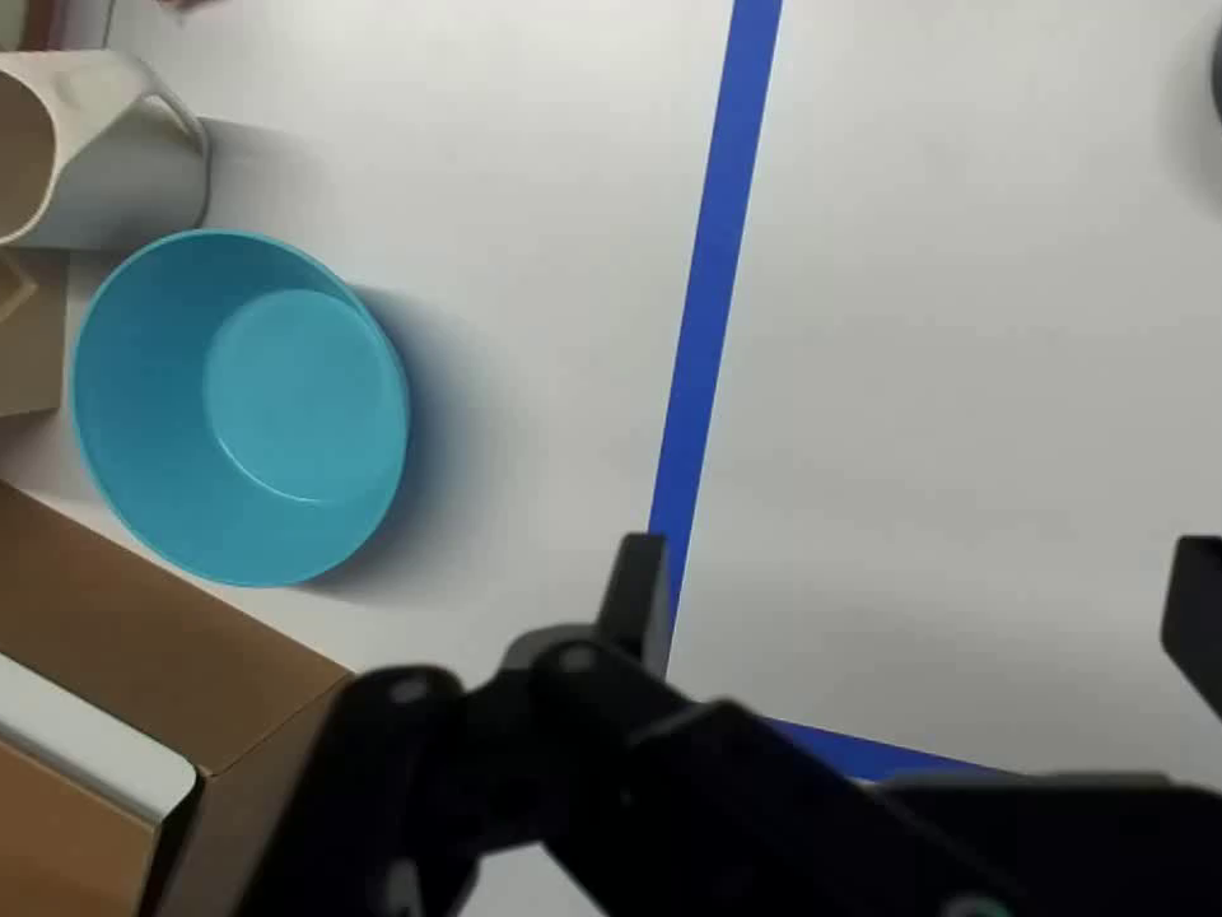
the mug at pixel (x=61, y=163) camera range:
401 mm
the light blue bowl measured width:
176 mm
